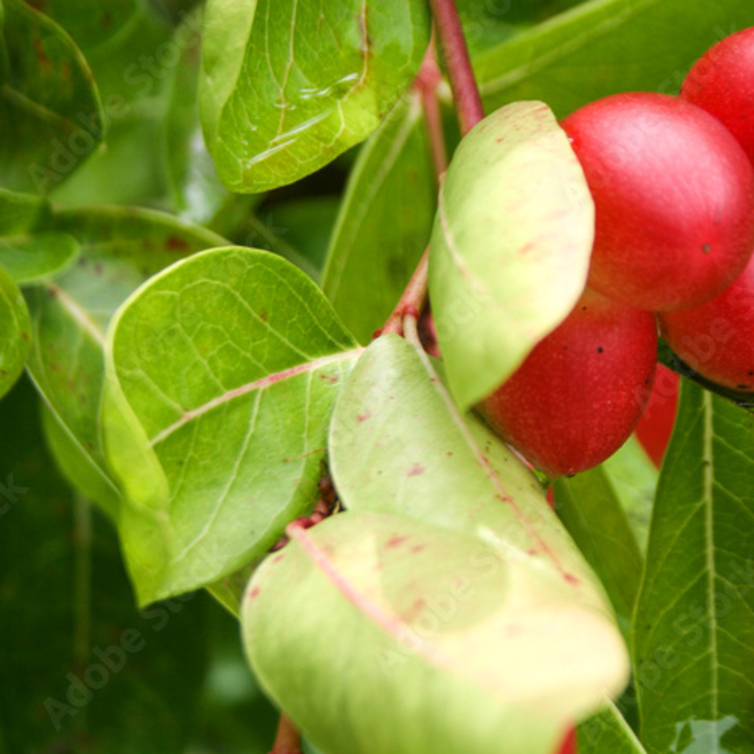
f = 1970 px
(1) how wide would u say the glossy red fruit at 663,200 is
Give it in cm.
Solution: 1.9 centimetres
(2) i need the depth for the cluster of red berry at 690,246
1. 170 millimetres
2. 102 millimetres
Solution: 1
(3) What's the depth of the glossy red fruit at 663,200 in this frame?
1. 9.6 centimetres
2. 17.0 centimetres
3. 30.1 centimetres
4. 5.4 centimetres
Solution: 2
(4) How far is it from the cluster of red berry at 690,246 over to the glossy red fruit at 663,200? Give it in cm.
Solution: 0.5 centimetres
